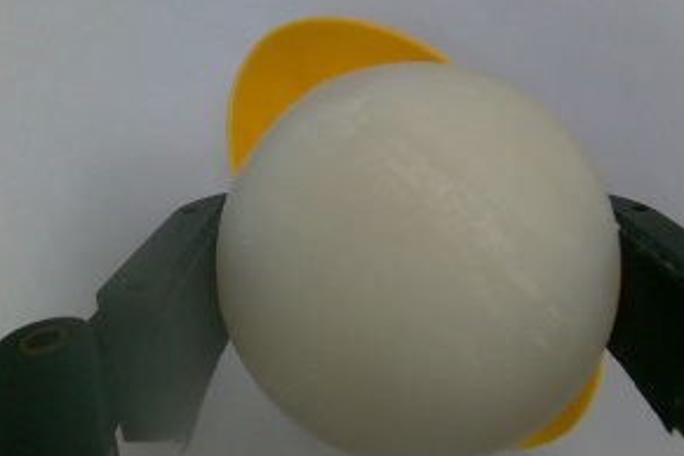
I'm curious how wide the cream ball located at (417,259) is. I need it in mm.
62 millimeters

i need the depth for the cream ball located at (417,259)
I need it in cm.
7.1 centimeters

